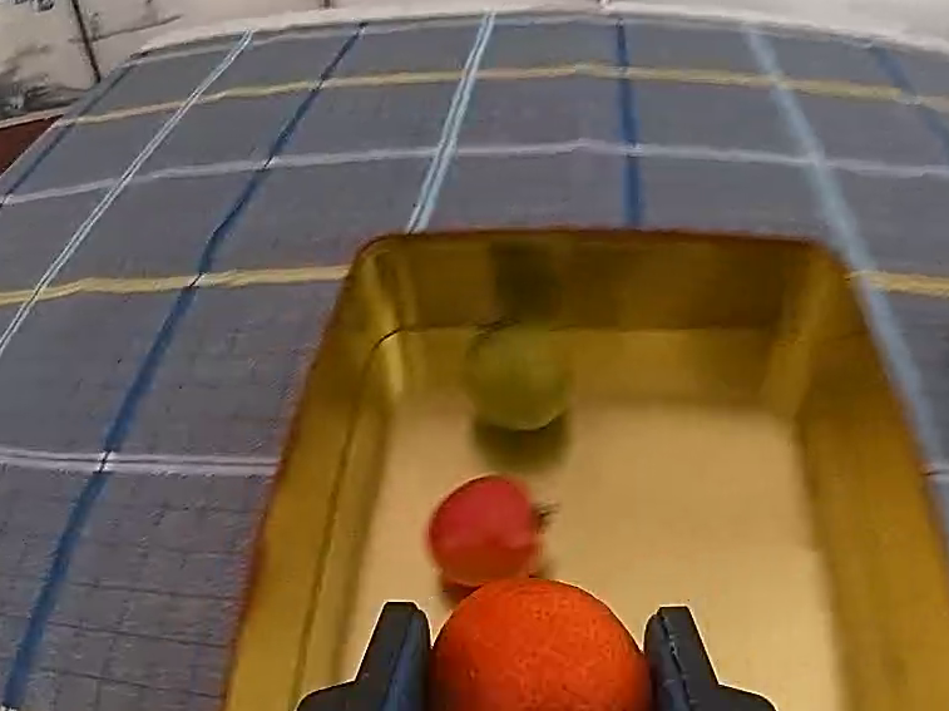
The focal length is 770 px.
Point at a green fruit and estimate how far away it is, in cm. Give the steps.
Position in the image: (518, 376)
Opposite edges: (517, 324), (517, 430)
Size in the image = 430 - 324 = 106 px
Actual size: about 3.5 cm
Distance = focal length * actual size / size in the image = 770 * 3.5 / 106 = 25.4 cm
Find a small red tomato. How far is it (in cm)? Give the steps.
Position in the image: (483, 536)
Opposite edges: (427, 542), (541, 517)
Size in the image = sqrt((541 - 427)^2 + (542 - 517)^2) = 117 px
Actual size: about 3.3 cm
Distance = focal length * actual size / size in the image = 770 * 3.3 / 117 = 21.7 cm
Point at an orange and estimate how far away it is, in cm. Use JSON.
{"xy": [539, 705], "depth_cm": 9.8}
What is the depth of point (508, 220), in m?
0.357
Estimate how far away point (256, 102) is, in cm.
46.8
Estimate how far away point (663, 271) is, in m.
0.274
